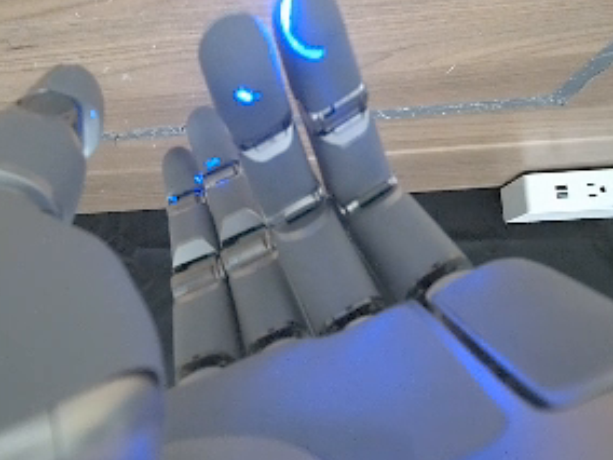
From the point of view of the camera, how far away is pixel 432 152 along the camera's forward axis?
49.0cm

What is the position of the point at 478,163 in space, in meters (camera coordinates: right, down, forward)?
(0.182, -0.066, 0.539)

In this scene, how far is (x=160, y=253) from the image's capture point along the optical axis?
635 millimetres

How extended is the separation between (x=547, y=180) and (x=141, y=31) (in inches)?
19.18

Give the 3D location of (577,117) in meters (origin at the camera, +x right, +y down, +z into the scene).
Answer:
(0.225, -0.087, 0.427)

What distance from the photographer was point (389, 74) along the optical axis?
325mm

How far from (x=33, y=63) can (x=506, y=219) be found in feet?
1.842

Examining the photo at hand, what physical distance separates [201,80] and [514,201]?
0.442 m

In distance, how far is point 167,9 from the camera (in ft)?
0.779

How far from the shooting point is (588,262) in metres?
0.628

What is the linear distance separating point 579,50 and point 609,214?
36.5 cm

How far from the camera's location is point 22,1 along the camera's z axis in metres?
0.220

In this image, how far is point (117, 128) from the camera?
0.371m

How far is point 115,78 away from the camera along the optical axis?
0.298 metres

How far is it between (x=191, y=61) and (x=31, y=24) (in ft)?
0.285

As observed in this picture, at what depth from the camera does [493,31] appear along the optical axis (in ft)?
0.938

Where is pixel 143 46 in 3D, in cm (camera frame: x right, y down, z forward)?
(-9.3, -9.6, 26.7)
